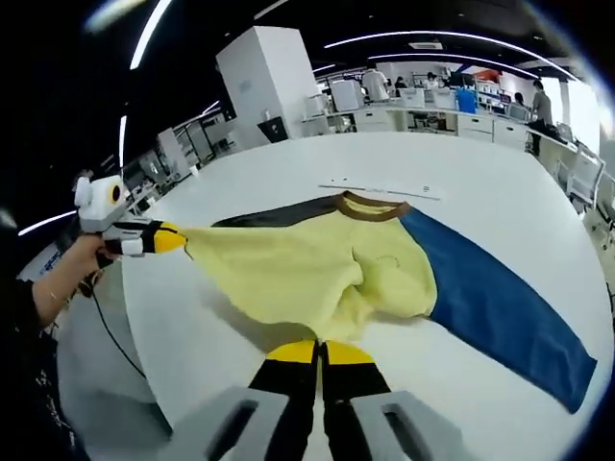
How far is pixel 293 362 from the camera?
80 mm

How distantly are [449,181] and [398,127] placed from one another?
2.384 meters

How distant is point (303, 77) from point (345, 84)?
43.11 inches

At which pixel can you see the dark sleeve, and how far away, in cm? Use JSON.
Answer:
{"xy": [274, 213], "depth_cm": 44.4}

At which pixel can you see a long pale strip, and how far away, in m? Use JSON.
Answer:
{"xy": [379, 188], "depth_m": 0.420}

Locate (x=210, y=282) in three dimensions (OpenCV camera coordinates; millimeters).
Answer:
(-192, 65, 329)

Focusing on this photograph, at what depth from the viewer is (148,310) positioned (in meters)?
0.313

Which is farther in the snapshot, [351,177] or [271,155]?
[271,155]

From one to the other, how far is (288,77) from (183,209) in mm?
2636

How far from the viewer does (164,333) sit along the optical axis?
258 mm

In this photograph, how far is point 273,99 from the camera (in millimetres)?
2170

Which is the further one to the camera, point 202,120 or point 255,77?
point 202,120

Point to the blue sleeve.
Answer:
(500, 307)

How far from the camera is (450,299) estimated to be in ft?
0.630

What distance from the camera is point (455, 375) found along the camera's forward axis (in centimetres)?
13.3

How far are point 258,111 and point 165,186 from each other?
13.113 ft

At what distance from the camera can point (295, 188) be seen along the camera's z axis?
0.528 metres

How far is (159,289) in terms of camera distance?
35.7cm

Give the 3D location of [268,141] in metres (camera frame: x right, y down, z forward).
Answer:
(-0.493, -1.073, 1.828)

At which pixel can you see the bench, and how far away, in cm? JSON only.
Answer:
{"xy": [288, 173], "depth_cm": 64.3}

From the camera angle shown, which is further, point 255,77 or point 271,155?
point 255,77
